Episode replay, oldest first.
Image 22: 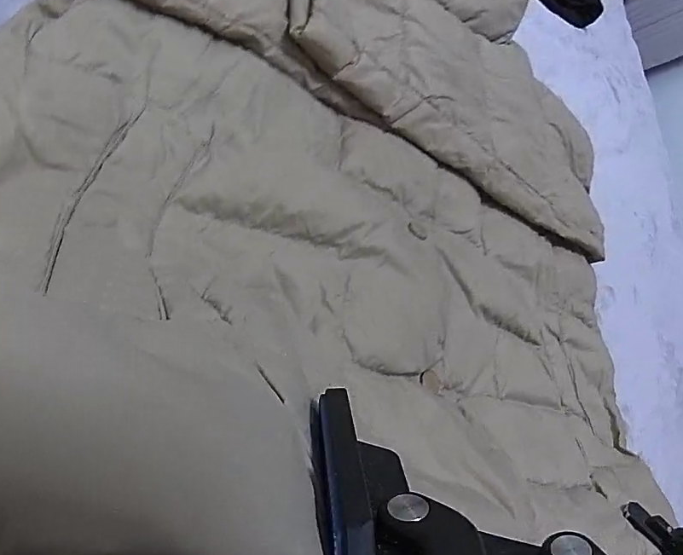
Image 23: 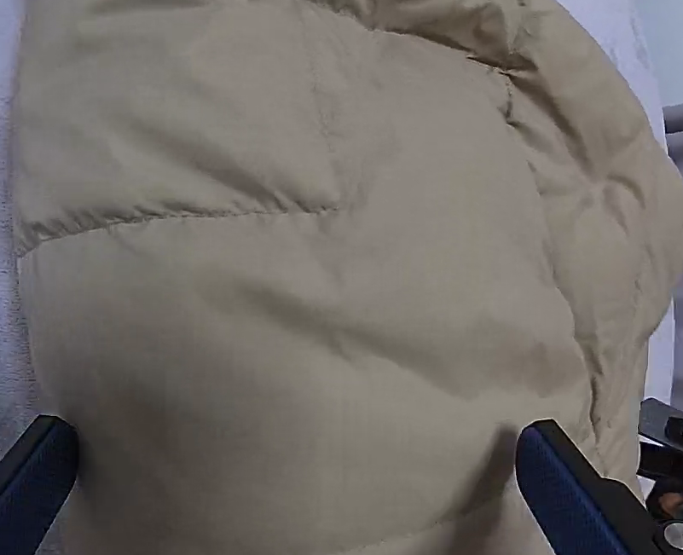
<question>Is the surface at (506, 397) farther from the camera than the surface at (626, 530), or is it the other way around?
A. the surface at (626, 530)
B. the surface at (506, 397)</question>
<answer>B</answer>
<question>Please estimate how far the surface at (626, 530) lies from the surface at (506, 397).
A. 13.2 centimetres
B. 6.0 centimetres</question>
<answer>B</answer>
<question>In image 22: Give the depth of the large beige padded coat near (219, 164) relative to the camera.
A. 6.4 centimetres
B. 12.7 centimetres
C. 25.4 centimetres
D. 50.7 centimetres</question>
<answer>C</answer>
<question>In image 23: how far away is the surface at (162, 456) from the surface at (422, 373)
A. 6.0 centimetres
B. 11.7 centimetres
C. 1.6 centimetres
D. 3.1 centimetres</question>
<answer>A</answer>
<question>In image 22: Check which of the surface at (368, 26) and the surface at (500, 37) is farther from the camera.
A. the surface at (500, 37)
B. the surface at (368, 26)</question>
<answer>A</answer>
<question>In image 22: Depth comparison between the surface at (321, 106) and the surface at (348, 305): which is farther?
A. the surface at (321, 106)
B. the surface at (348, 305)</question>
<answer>A</answer>
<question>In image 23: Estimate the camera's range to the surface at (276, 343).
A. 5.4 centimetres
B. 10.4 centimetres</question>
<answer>B</answer>
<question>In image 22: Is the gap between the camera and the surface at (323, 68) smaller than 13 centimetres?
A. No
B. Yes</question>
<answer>A</answer>
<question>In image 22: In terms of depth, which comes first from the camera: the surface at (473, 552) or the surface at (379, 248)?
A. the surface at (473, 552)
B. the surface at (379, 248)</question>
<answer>A</answer>
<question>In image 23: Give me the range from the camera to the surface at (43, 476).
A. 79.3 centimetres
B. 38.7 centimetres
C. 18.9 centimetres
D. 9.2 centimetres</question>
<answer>D</answer>
